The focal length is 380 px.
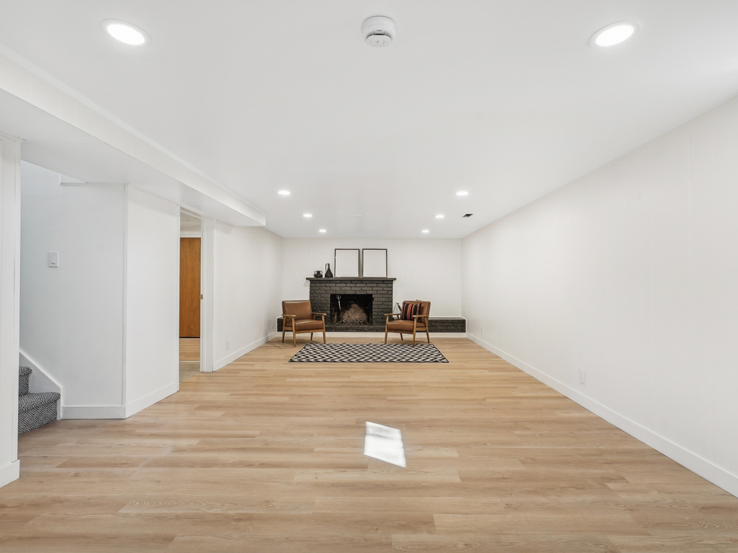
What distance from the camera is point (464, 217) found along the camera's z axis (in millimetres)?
5911

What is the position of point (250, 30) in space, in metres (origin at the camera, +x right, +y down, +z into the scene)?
(-0.49, -1.02, 1.56)

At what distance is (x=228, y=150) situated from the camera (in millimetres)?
3001

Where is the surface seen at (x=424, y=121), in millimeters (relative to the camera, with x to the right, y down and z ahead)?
(359, -1001, 2438)

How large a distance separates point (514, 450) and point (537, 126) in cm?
224

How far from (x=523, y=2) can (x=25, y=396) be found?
4316mm

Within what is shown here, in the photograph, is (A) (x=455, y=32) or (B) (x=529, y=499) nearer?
(A) (x=455, y=32)

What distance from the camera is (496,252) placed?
6303mm

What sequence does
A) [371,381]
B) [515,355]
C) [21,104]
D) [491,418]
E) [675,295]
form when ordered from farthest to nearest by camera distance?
[515,355] → [371,381] → [491,418] → [675,295] → [21,104]

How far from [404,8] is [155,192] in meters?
3.16

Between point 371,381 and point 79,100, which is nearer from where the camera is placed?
point 79,100

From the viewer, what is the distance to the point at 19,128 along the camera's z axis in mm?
2148

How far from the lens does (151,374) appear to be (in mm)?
3750

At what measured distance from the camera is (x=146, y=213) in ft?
12.0

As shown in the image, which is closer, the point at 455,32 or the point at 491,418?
the point at 455,32

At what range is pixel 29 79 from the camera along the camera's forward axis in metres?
1.84

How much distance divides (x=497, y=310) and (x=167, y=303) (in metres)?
4.87

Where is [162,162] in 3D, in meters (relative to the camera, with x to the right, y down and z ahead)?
(-1.64, -0.90, 3.01)

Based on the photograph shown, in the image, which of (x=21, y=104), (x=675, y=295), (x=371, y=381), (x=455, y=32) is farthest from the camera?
(x=371, y=381)

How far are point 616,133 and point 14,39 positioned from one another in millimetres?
3385

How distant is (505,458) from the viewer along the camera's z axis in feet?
8.37

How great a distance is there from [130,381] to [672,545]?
3921 millimetres

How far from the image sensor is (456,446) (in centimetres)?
274
